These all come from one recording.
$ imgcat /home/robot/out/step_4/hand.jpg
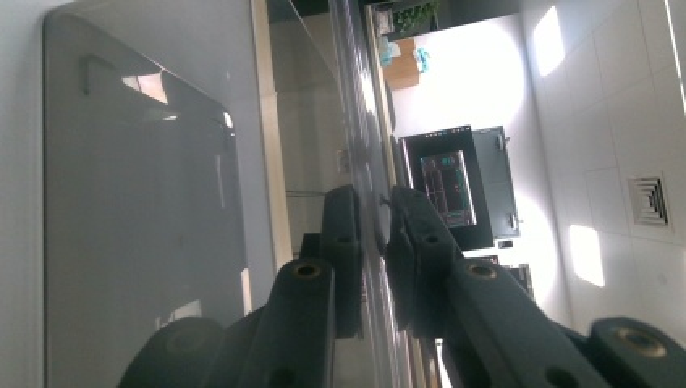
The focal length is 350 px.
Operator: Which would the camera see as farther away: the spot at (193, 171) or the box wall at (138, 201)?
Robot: the spot at (193, 171)
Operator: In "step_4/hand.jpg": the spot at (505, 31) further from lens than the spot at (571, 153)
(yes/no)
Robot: yes
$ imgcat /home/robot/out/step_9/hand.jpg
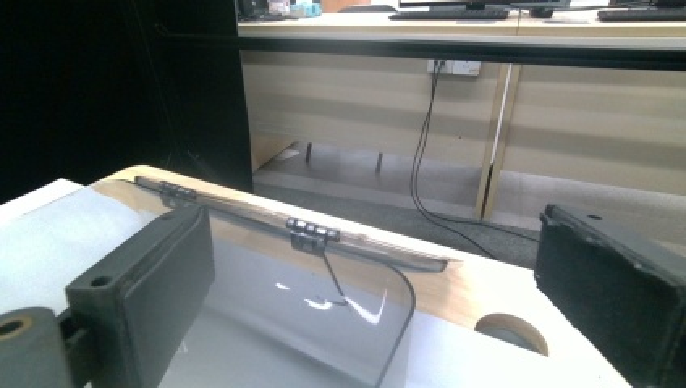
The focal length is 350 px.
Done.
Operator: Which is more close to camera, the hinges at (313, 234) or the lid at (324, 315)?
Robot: the hinges
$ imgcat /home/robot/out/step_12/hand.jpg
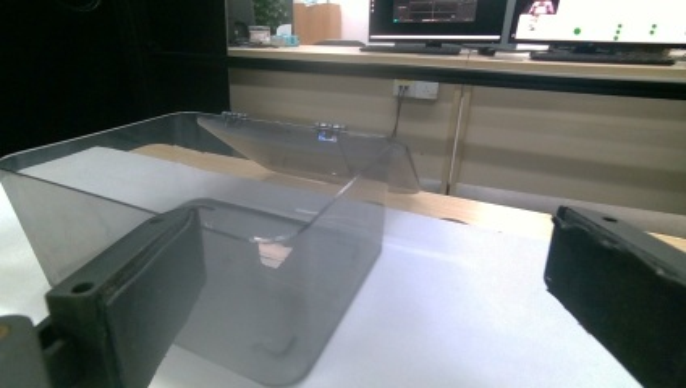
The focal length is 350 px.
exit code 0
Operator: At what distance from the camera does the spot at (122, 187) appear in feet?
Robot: approx. 1 ft
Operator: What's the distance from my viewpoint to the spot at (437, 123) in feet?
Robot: approx. 5 ft
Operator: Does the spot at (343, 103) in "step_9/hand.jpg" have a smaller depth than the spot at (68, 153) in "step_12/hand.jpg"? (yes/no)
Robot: no
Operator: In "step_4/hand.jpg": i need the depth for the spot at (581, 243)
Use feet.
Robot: approx. 11 ft
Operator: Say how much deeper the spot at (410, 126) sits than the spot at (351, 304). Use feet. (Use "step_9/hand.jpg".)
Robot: approx. 4 ft
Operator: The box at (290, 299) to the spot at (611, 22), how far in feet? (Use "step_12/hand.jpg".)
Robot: approx. 5 ft
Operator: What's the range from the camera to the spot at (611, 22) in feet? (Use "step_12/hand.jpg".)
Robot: approx. 4 ft
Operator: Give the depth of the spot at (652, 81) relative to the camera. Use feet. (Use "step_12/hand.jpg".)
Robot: approx. 3 ft
